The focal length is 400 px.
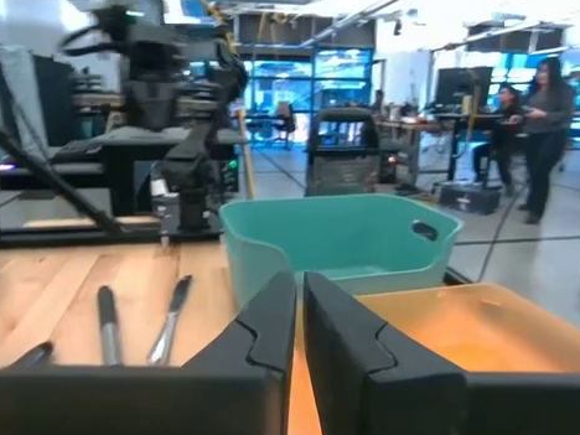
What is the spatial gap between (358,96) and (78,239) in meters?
5.241

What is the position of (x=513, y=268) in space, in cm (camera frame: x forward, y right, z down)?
(289.9, 156.5, 35.7)

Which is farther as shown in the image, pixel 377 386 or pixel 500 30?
pixel 500 30

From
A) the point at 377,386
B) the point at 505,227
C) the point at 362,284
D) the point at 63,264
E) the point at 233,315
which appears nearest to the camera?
the point at 377,386

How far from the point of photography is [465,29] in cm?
534.0

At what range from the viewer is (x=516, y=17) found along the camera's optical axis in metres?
5.237

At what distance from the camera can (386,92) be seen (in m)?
5.551

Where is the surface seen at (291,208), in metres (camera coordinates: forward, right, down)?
(0.561, 0.001, -0.012)

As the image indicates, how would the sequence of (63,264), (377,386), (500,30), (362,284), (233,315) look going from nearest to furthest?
(377,386), (362,284), (233,315), (63,264), (500,30)

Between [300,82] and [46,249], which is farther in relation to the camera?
[300,82]

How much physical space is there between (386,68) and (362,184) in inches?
209.82

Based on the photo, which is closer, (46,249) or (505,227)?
(46,249)

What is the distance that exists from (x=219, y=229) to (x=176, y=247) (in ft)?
0.286

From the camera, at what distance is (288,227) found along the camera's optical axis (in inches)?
22.29

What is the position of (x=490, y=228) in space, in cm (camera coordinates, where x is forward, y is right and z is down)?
(375.4, 181.5, 10.2)

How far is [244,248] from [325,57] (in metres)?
5.437

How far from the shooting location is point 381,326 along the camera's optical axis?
0.243 ft

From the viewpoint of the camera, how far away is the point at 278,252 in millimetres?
387

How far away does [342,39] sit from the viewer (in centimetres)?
536.1

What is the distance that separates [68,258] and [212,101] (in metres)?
0.363

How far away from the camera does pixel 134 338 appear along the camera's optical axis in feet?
1.428

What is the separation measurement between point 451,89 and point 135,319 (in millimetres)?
4531

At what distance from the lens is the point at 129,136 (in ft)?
3.776
